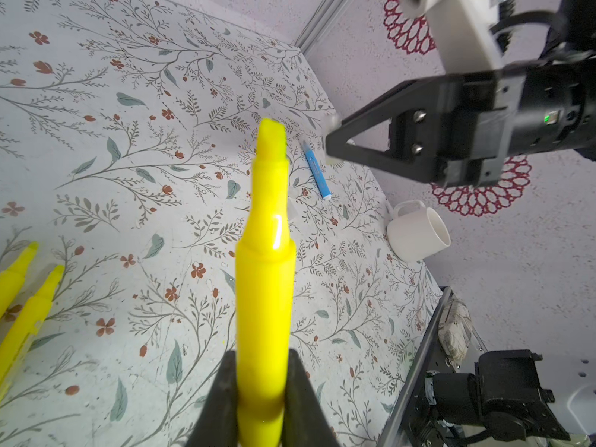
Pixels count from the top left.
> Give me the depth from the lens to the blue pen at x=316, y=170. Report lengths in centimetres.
45.7 cm
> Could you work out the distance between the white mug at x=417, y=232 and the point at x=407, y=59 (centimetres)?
39.6 cm
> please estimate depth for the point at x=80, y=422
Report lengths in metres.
0.150 m
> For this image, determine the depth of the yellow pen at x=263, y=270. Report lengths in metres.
0.057 m
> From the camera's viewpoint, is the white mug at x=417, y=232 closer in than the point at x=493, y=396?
no
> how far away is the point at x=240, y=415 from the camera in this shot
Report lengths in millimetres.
69 mm
